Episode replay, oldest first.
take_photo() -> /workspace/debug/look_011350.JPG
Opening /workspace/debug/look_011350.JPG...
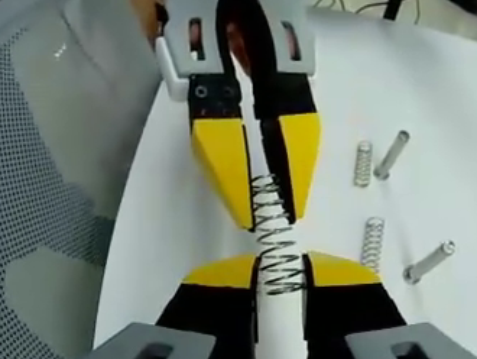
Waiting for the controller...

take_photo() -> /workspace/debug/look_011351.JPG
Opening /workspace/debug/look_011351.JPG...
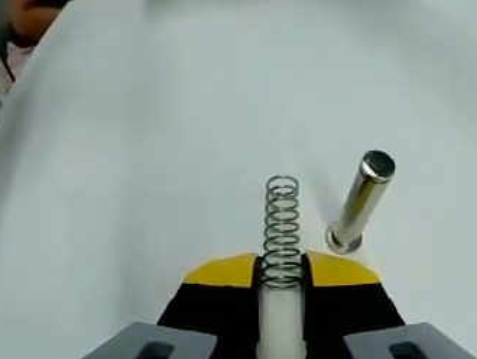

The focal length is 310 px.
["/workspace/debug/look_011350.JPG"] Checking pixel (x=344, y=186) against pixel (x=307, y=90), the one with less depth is pixel (x=307, y=90).
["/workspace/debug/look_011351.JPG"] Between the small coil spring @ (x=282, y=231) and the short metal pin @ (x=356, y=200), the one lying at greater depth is the small coil spring.
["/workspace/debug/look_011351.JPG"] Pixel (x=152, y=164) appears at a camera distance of 16.7cm.
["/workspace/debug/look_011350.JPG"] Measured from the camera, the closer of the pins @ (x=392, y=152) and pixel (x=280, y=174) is pixel (x=280, y=174).
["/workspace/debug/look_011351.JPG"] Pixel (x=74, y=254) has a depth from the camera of 13.6cm.
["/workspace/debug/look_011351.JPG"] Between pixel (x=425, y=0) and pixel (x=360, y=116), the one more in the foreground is pixel (x=360, y=116).
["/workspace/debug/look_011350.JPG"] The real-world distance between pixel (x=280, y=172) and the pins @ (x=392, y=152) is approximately 17.0cm.
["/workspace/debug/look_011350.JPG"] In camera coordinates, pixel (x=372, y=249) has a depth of 23.5cm.
